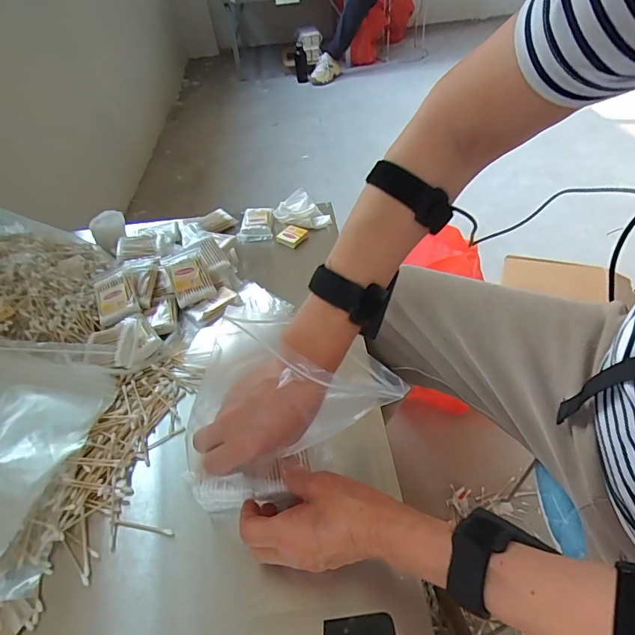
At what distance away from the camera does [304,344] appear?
0.340 m

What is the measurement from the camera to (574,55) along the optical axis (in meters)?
0.219

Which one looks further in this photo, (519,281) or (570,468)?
(519,281)

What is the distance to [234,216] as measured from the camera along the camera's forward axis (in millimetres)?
808

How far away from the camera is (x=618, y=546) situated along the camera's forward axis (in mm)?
334

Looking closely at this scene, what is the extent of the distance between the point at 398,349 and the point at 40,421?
443mm

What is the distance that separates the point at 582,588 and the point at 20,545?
0.468 meters

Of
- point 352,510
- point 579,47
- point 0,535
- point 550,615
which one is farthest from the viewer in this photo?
point 0,535

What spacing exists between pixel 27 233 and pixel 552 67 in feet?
2.171

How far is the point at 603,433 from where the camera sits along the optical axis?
0.362 meters

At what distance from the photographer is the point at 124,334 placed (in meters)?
0.566

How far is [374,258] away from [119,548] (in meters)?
0.373

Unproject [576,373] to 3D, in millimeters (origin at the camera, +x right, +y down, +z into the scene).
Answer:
(267, 58, 443)

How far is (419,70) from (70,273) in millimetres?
2508

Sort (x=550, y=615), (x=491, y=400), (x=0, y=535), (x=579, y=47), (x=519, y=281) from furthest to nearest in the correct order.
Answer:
(x=519, y=281), (x=491, y=400), (x=0, y=535), (x=550, y=615), (x=579, y=47)

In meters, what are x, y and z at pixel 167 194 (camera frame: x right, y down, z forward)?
(-0.659, -0.541, 1.882)

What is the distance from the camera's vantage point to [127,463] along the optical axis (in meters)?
0.478

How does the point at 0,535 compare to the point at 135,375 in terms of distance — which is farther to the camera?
the point at 135,375

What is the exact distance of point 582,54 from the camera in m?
0.217

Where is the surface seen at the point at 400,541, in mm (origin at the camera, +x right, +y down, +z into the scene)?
(60, 160, 308)

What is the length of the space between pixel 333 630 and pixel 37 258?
1.969ft

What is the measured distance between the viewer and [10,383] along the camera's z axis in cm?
51.7

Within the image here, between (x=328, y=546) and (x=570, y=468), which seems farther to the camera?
(x=570, y=468)
